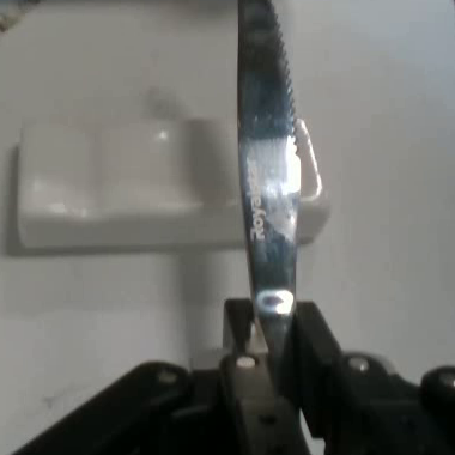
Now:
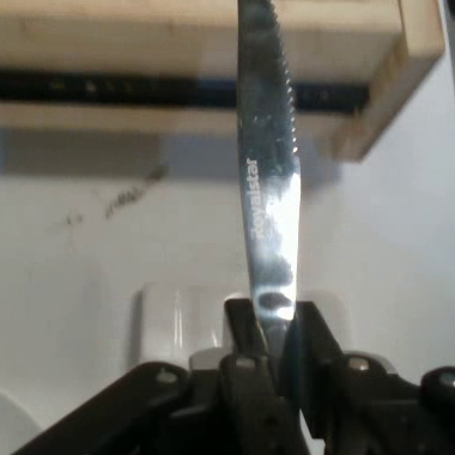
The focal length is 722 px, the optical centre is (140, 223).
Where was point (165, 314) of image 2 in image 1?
[53, 158]
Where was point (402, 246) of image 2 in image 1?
[377, 63]
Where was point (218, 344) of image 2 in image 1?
[133, 191]
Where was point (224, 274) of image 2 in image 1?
[139, 115]
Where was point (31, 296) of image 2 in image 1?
out of view
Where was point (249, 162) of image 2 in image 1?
moved
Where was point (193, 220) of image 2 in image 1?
[90, 50]
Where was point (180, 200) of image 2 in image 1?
[69, 26]
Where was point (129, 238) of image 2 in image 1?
[0, 78]
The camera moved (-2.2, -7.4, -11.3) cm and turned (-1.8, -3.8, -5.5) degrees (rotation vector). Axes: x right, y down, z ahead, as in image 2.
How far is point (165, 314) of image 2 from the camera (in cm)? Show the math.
Same point in image 1: (53, 158)
Lens distortion: small
With the camera's turn undone = (53, 158) rotated by (1.8, 3.8, 5.5) degrees = (109, 130)
Disparity in y = 130 - 314 = -184 px
Pixels from centre = 130 - 223 = -93 px
Depth = (focal length * move down - pixels from centre * move ahead) / disparity = (722 * (-7.4) - (-93) * (-11.3)) / (-184) = (-5342.8 - 1050.9) / (-184) = -6393.7 / (-184) = 34.7 cm
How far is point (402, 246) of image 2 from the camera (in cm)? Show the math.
Same point in image 1: (377, 63)
Lens distortion: small
With the camera's turn undone = (377, 63) rotated by (1.8, 3.8, 5.5) degrees = (449, 61)
Disparity in y = 61 - 246 = -185 px
Pixels from centre = 61 - 223 = -162 px
Depth = (focal length * move down - pixels from centre * move ahead) / disparity = (722 * (-7.4) - (-162) * (-11.3)) / (-185) = (-5342.8 - 1830.6) / (-185) = -7173.4 / (-185) = 38.8 cm
